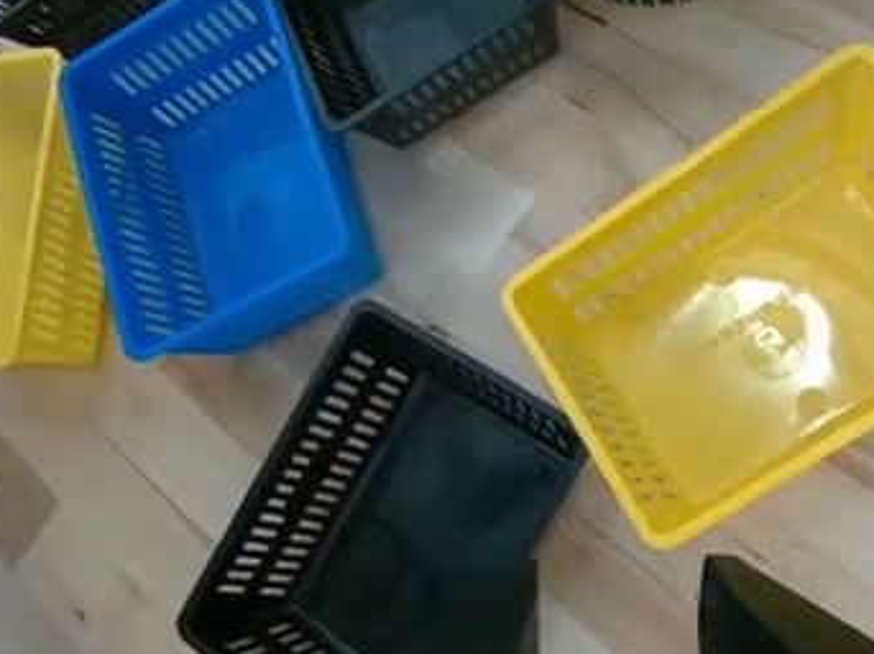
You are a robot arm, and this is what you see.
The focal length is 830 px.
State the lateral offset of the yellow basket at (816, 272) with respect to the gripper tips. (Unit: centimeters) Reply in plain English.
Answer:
9.6 cm to the right.
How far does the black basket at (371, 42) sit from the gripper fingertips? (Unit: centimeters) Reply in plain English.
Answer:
Approximately 37.7 cm.
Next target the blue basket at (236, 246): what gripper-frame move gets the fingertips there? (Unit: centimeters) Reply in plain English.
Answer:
The move is 16.5 cm to the left, 0.8 cm up and 32.4 cm forward.
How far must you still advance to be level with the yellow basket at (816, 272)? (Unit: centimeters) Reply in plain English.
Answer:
About 23.7 cm.
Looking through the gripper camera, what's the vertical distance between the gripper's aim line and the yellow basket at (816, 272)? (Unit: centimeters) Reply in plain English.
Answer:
Estimate: 0.8 cm up.
